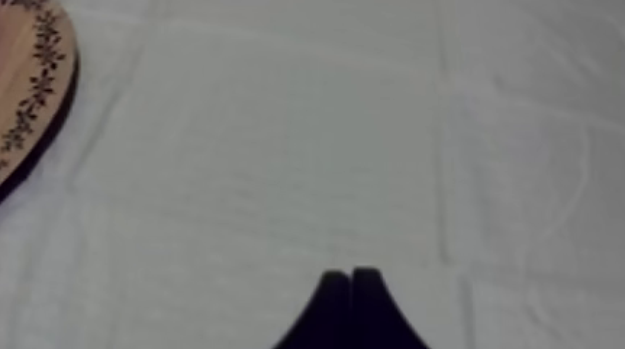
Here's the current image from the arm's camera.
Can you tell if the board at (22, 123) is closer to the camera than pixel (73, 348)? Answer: Nope.
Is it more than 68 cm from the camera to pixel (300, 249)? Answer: Nope.
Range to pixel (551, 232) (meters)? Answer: 0.347 m.
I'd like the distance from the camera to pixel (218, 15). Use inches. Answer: 17.1 in.
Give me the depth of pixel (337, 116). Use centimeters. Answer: 38.2 cm.
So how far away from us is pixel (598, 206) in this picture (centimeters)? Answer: 37.0 cm.
